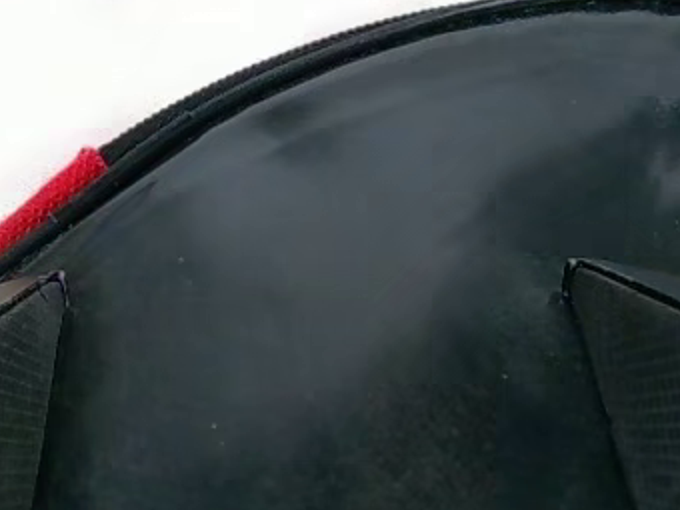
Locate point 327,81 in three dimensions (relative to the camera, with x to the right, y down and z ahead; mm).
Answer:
(-2, -26, 120)

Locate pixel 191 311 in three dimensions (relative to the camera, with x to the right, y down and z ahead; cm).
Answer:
(-1.9, 0.7, 10.2)

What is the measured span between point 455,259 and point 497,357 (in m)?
0.015

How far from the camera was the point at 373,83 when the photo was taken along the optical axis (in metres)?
0.122

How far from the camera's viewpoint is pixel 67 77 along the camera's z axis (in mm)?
133

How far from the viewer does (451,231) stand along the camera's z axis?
115 millimetres

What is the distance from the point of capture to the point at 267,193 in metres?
0.111

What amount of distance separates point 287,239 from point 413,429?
1.18 inches

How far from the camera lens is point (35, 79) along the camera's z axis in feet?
0.433

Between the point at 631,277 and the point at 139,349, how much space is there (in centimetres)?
5.9

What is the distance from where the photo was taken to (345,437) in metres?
0.098

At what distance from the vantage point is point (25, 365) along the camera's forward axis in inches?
3.15

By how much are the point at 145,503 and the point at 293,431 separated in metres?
0.020

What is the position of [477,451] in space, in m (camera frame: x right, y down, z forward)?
(0.016, 0.024, 0.100)

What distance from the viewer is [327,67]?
0.394 ft

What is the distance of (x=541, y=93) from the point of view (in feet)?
0.422
